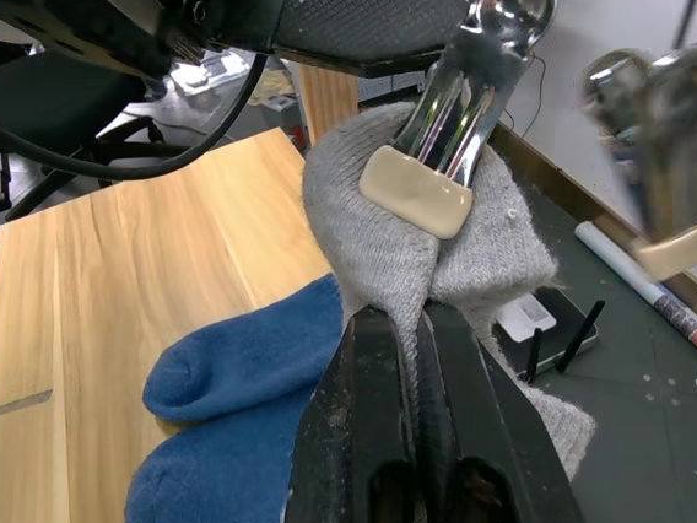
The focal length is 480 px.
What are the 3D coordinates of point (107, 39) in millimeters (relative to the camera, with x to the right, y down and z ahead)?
(-56, -52, 111)

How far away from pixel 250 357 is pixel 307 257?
0.103 meters

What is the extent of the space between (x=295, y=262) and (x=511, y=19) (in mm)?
299

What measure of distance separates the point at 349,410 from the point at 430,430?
1.2 centimetres

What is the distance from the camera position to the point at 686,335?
1017 mm

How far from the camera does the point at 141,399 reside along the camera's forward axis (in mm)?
306

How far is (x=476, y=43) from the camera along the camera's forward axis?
0.298 ft

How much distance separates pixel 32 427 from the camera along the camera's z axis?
303 millimetres

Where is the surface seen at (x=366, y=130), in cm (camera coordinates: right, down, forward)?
(0.4, -2.7, 10.0)

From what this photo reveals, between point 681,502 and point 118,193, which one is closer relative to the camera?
point 118,193

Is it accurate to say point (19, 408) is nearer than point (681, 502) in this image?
Yes

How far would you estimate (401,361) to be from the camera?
0.077m

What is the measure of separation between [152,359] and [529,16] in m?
0.312

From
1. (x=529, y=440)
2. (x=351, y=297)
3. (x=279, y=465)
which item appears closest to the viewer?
(x=529, y=440)

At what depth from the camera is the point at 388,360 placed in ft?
0.236

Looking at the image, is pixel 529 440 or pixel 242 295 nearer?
pixel 529 440

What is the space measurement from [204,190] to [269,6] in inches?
14.23

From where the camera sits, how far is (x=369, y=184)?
0.316ft

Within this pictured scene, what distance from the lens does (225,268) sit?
379 mm

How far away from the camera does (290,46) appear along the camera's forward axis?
0.381 ft

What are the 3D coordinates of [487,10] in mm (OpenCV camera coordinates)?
(26, -48, 89)

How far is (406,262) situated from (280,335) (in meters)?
0.234

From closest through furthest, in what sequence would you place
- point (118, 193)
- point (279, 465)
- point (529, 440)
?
point (529, 440), point (279, 465), point (118, 193)
